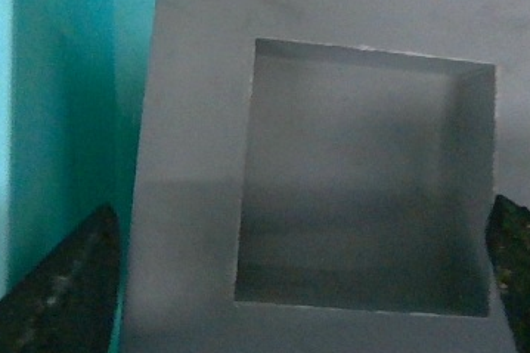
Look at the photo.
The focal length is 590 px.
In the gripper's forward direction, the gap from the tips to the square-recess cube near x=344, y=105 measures 26 millimetres.
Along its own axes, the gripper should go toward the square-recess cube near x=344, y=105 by 12 millimetres right and 8 millimetres up.
